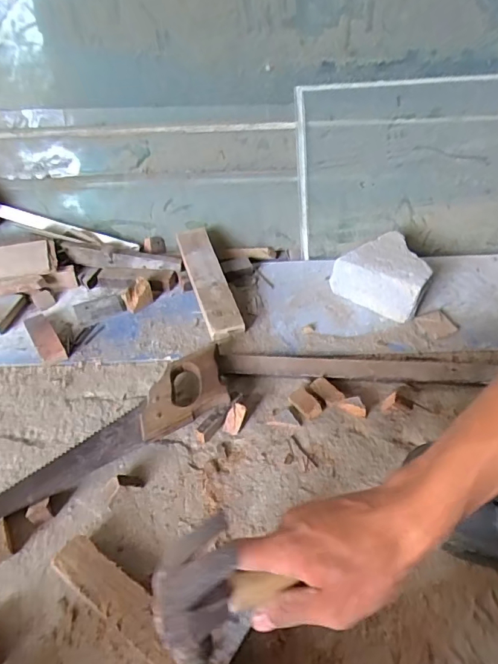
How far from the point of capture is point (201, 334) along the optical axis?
27.51 inches

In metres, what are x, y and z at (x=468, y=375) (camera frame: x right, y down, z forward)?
(0.294, 0.059, 0.629)

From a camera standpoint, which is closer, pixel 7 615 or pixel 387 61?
pixel 7 615

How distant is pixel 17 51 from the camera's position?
755 mm

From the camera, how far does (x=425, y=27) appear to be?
79.0 cm

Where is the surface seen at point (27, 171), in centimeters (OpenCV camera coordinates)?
(-39.4, -28.6, 82.3)

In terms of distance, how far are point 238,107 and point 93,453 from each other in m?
0.622

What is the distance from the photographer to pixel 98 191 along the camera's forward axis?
0.814 meters

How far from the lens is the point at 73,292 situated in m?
0.770

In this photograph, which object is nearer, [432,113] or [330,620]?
[330,620]

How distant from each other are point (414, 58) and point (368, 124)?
13.1cm

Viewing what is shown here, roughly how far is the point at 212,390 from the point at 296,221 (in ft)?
1.297

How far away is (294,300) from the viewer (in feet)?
2.448

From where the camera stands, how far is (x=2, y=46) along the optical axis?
2.472 ft

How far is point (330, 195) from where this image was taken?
828 millimetres

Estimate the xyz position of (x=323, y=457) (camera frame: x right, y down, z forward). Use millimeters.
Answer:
(89, 150, 556)

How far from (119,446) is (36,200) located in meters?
0.490

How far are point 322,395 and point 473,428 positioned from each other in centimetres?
31.9

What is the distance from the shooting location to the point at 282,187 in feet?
2.722

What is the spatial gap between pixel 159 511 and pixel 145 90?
716 mm

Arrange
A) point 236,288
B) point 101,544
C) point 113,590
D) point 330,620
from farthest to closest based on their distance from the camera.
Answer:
point 236,288 → point 101,544 → point 113,590 → point 330,620

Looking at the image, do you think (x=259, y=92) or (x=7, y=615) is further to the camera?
(x=259, y=92)

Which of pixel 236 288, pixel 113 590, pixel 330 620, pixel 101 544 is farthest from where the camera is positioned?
pixel 236 288
